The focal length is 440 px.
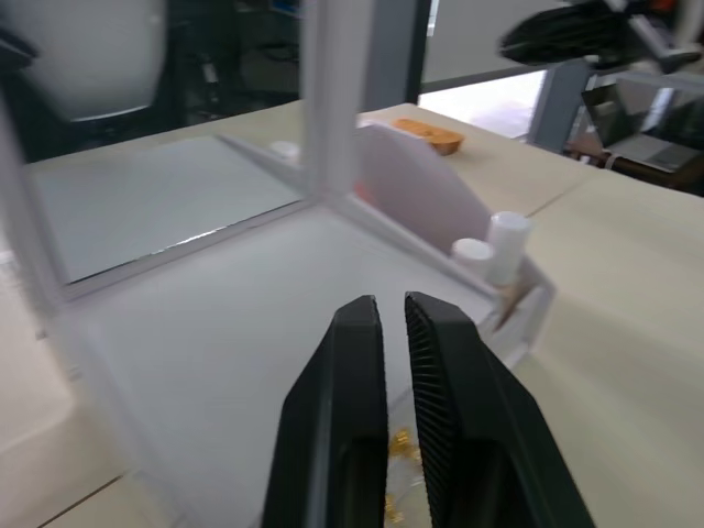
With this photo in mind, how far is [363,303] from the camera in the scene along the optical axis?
8.9 centimetres

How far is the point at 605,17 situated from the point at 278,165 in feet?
0.779

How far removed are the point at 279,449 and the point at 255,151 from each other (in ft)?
0.720

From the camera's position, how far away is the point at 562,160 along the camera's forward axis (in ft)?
2.297

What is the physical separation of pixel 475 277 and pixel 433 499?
0.159 meters

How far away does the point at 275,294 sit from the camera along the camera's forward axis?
21.0 centimetres

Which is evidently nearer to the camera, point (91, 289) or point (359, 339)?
point (359, 339)

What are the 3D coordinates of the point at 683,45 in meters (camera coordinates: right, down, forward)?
(0.203, -0.132, 0.264)

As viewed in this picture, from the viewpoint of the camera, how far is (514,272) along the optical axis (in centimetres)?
29.1

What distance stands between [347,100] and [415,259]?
8.9 centimetres

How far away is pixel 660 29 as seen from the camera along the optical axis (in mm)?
270

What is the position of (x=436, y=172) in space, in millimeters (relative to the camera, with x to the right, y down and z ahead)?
(64, -68, 332)

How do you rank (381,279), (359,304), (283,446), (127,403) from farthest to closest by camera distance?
(381,279) > (127,403) > (359,304) > (283,446)

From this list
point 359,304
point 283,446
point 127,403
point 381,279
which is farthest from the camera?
point 381,279

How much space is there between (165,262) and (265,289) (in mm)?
56

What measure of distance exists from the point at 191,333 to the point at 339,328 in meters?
0.131

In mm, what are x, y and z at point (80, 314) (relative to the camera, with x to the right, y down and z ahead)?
(-120, 23, 194)

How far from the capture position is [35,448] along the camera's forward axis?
0.270m

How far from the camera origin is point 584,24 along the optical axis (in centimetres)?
29.1

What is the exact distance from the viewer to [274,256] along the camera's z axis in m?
0.233

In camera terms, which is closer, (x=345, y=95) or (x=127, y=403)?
(x=127, y=403)

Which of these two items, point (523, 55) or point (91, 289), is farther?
point (523, 55)

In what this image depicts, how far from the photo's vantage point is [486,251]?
25.8cm
